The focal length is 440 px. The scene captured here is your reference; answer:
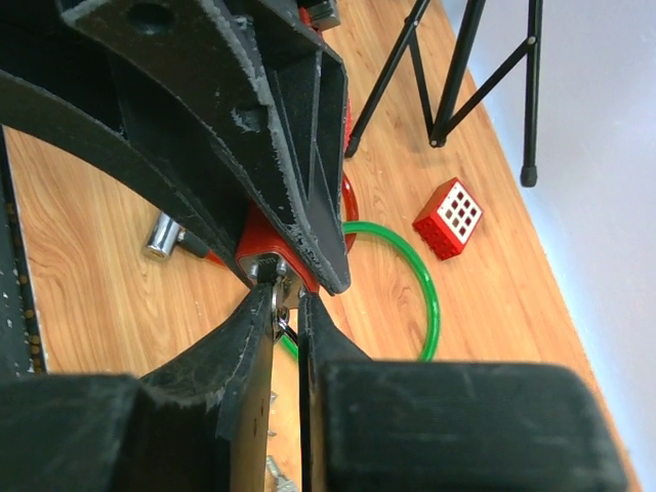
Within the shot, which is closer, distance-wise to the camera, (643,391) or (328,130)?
(328,130)

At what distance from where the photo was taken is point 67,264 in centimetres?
32.3

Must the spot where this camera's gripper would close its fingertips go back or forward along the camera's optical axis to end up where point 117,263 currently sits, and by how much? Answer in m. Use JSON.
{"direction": "forward", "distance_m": 0.195}

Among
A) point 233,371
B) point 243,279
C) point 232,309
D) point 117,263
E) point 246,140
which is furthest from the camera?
point 232,309

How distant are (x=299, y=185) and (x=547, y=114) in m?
0.718

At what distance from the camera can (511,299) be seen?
63.6cm

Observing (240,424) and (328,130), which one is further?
(328,130)

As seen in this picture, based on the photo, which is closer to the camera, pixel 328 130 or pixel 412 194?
pixel 328 130

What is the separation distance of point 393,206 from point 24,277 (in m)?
0.398

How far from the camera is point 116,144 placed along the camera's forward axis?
0.104 metres

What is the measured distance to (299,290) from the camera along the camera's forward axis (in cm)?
14.3

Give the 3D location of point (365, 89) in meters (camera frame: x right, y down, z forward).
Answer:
(0.050, -0.212, 0.598)

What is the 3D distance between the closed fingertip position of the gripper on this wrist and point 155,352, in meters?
0.237

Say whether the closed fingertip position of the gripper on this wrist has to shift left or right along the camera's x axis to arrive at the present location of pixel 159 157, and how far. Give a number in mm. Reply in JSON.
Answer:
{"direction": "left", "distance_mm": 30}

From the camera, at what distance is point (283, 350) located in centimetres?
40.5

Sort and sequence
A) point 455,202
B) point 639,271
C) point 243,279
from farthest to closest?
point 639,271
point 455,202
point 243,279

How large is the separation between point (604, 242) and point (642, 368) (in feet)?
0.623

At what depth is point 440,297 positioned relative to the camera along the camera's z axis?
551 mm

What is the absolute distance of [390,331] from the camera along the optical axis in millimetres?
487

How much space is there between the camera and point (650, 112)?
619 mm

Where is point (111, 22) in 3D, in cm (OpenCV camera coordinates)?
(-3.5, -3.6, 6.8)

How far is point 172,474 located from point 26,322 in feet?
1.040

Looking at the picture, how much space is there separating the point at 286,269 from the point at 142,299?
25.5cm

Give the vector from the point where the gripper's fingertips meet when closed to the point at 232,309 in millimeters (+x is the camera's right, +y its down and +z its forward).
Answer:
(-72, 39, 240)

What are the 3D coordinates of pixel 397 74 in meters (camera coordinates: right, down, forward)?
(0.101, -0.254, 0.654)

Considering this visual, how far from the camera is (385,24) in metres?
0.682

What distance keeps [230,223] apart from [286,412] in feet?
0.960
